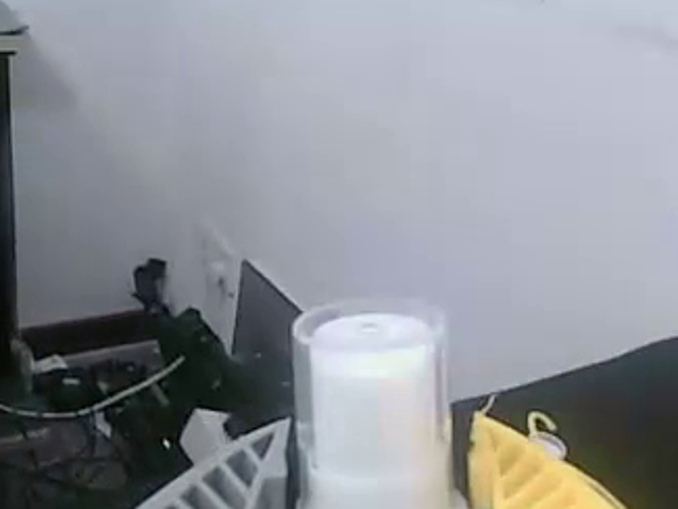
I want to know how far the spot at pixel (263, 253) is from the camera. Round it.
119 centimeters

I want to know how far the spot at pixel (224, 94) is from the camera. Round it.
119 centimeters

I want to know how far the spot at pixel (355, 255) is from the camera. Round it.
102 centimeters

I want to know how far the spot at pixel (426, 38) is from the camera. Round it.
85 centimeters

